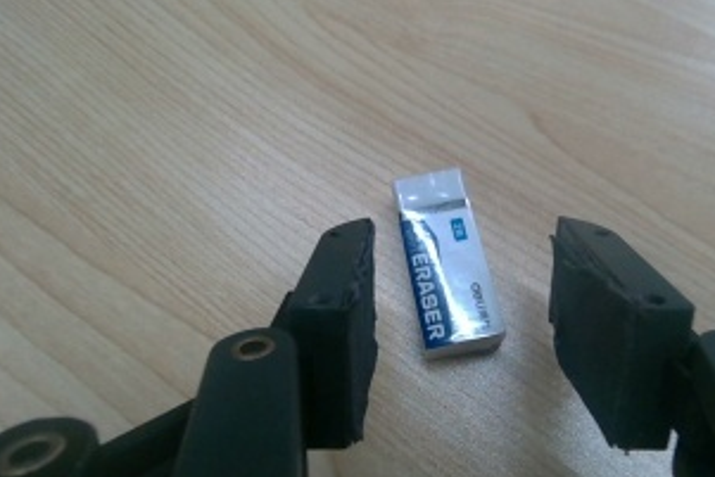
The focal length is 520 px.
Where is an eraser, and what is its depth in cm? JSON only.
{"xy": [447, 264], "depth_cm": 11.8}
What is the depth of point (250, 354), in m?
0.07
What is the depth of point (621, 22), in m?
0.16
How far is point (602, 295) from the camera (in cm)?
7.6
